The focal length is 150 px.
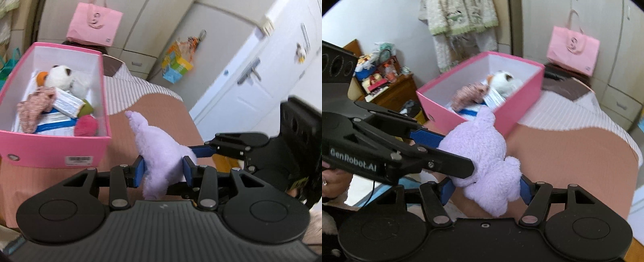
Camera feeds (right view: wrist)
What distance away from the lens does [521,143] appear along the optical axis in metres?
0.340

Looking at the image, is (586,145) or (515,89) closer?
(586,145)

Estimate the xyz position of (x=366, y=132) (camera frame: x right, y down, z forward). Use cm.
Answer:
(-7.9, -0.7, 7.7)

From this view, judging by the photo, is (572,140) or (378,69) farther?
(378,69)

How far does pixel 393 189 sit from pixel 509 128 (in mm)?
297

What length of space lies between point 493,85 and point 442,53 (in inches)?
32.98

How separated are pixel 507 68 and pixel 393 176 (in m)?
0.468

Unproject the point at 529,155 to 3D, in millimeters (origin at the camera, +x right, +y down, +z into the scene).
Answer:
(97, 26, 320)

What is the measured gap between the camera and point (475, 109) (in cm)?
39.1

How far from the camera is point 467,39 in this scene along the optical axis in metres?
1.266

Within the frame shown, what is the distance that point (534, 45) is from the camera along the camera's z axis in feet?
2.962

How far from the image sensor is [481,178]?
128mm

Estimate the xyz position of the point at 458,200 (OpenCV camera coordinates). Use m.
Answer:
(-0.052, 0.110, 0.272)

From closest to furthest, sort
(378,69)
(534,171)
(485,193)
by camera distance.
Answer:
(485,193) < (534,171) < (378,69)

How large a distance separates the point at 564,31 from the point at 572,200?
40.72 inches

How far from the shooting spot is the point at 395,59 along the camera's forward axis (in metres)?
1.047

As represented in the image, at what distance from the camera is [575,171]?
28.2cm

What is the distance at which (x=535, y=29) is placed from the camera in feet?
2.604

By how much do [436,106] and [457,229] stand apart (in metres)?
0.276

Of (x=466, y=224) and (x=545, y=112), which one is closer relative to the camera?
(x=466, y=224)

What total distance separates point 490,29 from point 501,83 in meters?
1.029

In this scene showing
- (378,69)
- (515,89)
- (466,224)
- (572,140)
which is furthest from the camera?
(378,69)

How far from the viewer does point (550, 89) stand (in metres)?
0.494
